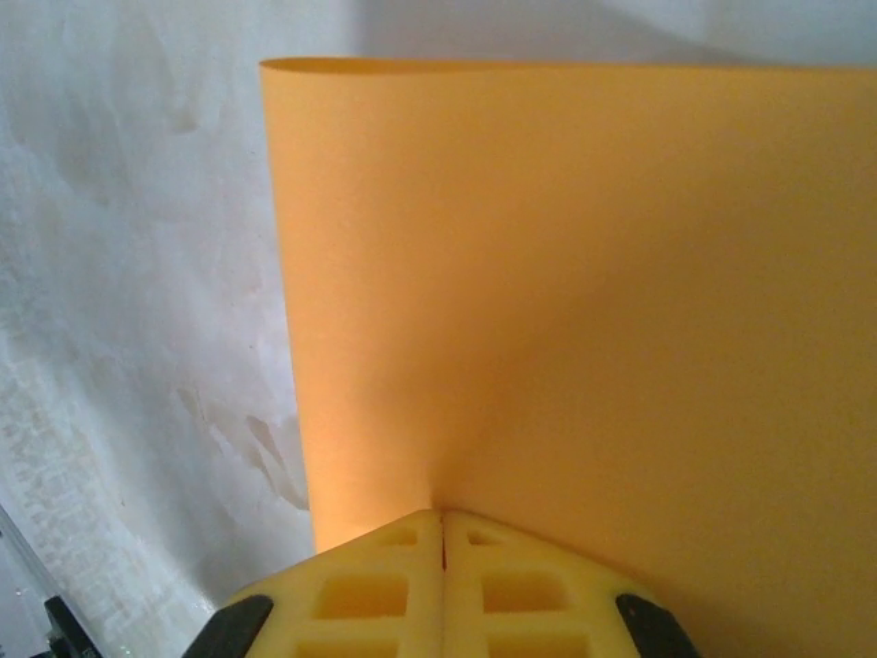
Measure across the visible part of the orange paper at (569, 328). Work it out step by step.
Actual span ≈ 6.2 cm
Edges: (569, 66), (569, 544)
Apparent span = 544 - 66 = 478 px
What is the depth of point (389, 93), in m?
0.069
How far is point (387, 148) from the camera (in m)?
0.071
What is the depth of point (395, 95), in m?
0.068
